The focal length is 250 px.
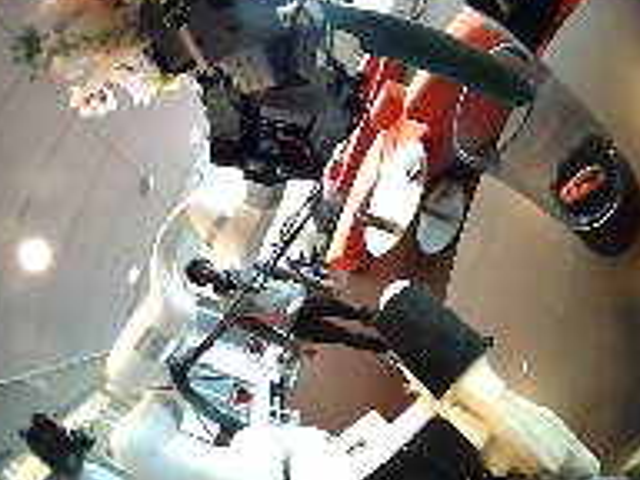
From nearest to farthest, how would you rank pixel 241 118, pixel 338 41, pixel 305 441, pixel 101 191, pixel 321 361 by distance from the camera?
pixel 338 41 → pixel 241 118 → pixel 305 441 → pixel 101 191 → pixel 321 361

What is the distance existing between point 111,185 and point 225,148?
101.66 inches

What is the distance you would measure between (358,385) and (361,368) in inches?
6.32

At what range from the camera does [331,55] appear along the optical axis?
6.14 inches

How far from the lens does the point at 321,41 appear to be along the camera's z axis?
149 mm

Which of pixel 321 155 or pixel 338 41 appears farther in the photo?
pixel 321 155

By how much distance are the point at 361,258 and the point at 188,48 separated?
9.485 feet

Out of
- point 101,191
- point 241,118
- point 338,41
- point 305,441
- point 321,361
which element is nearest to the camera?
point 338,41

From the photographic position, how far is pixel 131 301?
2760 mm

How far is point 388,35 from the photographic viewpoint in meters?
0.164

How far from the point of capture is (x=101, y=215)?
1.884 metres

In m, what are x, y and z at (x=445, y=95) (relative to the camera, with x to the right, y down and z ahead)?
(0.794, -0.856, 1.358)

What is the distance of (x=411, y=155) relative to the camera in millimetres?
1630

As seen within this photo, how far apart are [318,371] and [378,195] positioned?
259.2 centimetres

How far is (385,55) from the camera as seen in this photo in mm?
180

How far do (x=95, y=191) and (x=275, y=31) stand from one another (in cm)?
258.6

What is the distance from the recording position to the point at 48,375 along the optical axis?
1306 mm

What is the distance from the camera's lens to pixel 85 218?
1655 mm

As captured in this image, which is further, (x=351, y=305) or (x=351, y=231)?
(x=351, y=231)

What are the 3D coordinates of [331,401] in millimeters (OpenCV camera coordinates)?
(195, 1757, 2512)

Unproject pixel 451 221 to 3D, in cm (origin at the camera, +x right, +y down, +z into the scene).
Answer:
(93.9, -12.5, 173.9)

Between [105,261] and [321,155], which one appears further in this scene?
[105,261]

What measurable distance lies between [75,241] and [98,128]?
1.065 meters
